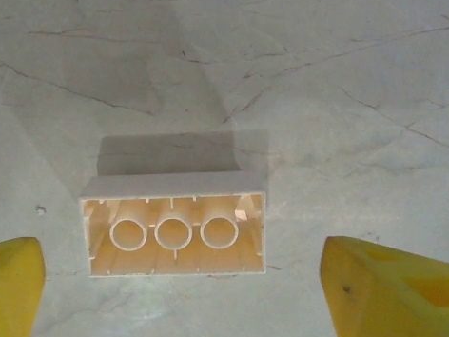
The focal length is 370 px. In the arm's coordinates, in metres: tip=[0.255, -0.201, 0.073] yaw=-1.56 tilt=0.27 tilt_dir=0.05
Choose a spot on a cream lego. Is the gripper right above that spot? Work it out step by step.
Cream lego: at (173, 229)
Spot straight below the gripper: (181, 197)
Error right in the image ≈ -0.003 m
Error up in the image ≈ -0.013 m
Image right, in the arm's axes = (cos(yaw), sin(yaw)) = (cos(-1.56), sin(-1.56)) = (0.011, -1.000)
Image up, in the arm's axes = (-sin(yaw), cos(yaw)) = (1.000, 0.011)
Move = error right · image right + error up · image up = -0.003 · (0.011, -1.000) + (-0.013) · (1.000, 0.011) = (-0.013, 0.003) m
Target = tip + move = (0.255, -0.201) + (-0.013, 0.003) = (0.242, -0.198) m
Distance to move = √((-0.013)² + 0.003²) = 0.013 m
Lined up (within 0.02 m)? 0.013 < 0.02, so yes
